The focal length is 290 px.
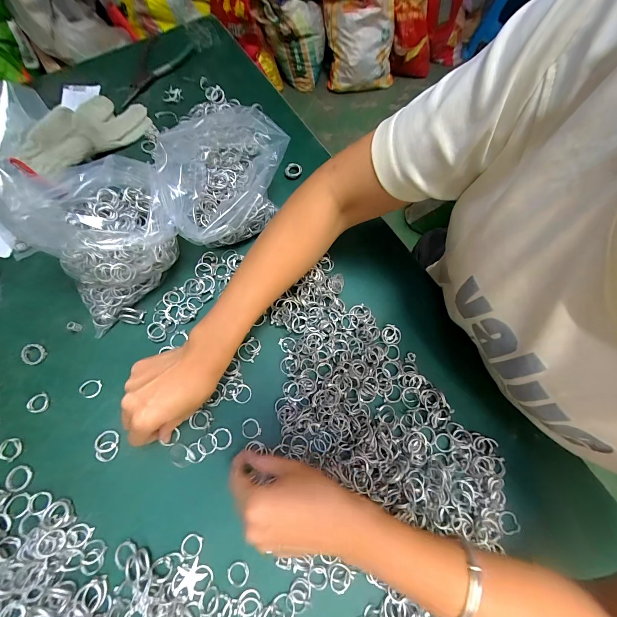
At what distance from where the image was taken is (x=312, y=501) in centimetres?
22.3

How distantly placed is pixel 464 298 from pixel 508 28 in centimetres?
18.5

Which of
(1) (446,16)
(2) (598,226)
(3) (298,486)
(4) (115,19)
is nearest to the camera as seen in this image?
(2) (598,226)

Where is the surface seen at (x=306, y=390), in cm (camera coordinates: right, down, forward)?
(-0.2, 9.6, 33.6)

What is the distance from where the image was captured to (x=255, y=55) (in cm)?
135.8

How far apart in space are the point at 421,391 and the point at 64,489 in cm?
39.9

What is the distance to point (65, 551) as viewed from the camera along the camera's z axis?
27.4 cm

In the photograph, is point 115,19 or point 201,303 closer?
point 201,303

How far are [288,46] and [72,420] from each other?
183.3 centimetres

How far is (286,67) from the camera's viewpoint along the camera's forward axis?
151.9 cm

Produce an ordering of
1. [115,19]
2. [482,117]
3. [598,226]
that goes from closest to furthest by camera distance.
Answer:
[598,226] → [482,117] → [115,19]

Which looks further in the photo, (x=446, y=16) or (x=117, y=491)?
(x=446, y=16)

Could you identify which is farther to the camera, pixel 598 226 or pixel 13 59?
pixel 13 59

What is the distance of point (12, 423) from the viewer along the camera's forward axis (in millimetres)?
315

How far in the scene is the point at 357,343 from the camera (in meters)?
0.350

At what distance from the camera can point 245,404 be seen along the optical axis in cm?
33.1

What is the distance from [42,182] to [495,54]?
0.496m

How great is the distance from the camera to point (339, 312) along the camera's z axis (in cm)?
36.3

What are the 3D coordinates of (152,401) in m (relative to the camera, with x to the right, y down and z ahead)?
(-0.137, 0.081, 0.251)

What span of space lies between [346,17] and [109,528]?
2010 mm

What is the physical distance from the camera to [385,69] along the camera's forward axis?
1552 millimetres

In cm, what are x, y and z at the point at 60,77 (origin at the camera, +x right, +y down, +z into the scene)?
(-41.2, -38.3, 47.5)

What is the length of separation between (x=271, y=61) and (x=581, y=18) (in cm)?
171.8
